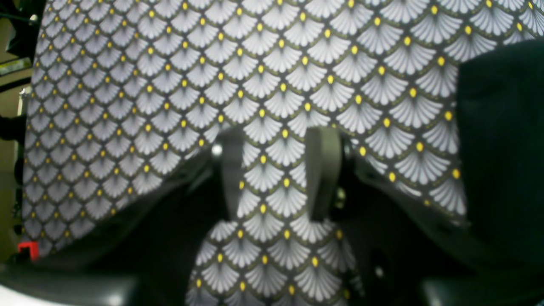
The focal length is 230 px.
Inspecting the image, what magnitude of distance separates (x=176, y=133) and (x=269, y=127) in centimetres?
9.2

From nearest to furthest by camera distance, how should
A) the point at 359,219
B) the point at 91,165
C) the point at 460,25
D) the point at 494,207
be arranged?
the point at 359,219, the point at 494,207, the point at 460,25, the point at 91,165

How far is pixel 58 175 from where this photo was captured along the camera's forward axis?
25.3cm

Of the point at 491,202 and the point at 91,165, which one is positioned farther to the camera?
the point at 91,165

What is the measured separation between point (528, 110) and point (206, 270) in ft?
0.81

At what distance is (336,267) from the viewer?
6.63 inches

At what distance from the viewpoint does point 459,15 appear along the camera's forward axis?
0.543ft

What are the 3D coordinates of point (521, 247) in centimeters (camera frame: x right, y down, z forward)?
(14.0, 5.3, 12.9)

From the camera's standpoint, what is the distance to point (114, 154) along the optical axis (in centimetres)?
23.6

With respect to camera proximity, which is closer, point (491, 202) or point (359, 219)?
point (359, 219)

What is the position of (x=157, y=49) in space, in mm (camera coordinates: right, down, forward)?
(-122, -109, 236)

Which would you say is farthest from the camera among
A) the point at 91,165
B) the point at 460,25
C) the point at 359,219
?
the point at 91,165

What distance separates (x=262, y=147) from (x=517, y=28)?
0.20m

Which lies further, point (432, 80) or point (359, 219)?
point (432, 80)

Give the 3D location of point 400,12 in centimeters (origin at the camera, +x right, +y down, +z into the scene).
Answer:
(9.6, -11.0, 17.6)

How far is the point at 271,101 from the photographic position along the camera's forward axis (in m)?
0.20

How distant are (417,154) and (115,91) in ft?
0.96

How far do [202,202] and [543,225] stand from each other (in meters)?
0.18

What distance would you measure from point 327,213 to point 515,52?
159mm

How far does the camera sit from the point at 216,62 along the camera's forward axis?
21.6cm

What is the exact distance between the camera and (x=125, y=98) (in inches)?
9.45

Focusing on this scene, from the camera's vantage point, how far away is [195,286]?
7.70 inches

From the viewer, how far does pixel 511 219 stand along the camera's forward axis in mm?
133
